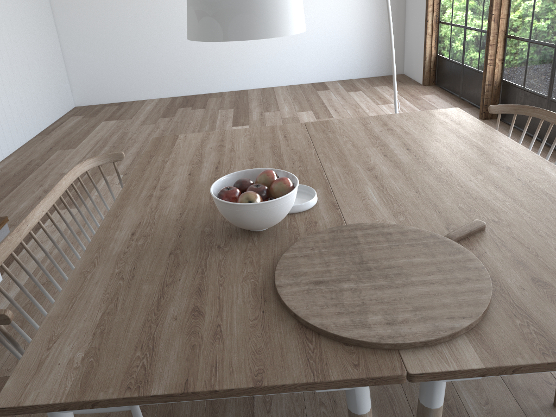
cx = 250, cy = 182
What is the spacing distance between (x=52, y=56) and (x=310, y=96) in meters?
3.80

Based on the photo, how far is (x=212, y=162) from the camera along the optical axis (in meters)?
2.44

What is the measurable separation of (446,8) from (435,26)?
13.1 inches

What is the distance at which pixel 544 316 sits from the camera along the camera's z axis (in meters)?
1.18

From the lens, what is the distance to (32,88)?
6.28 m

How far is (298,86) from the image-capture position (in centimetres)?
748

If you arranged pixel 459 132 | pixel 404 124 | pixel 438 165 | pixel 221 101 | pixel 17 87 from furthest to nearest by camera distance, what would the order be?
pixel 221 101, pixel 17 87, pixel 404 124, pixel 459 132, pixel 438 165

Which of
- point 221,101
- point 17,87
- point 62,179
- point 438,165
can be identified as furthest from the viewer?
point 221,101

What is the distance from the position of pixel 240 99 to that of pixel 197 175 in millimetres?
4866

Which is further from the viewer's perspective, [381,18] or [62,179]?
[381,18]

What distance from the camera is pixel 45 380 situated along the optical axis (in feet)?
3.75

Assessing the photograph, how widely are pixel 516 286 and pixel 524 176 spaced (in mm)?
795

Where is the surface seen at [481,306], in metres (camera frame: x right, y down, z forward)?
(0.58, 0.31, 1.20)

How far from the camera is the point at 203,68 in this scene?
7.48 metres

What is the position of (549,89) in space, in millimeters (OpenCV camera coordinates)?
(2539, -789, 4072)

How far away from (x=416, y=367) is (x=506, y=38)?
15.0ft

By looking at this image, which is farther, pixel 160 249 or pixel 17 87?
pixel 17 87

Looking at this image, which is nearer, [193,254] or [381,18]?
[193,254]

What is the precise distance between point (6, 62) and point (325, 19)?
4.43 meters

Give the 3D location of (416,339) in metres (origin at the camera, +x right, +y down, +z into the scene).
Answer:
(0.39, 0.37, 1.12)

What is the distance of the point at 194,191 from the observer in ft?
6.92

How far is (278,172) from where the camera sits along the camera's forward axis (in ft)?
5.92

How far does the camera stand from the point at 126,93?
762cm
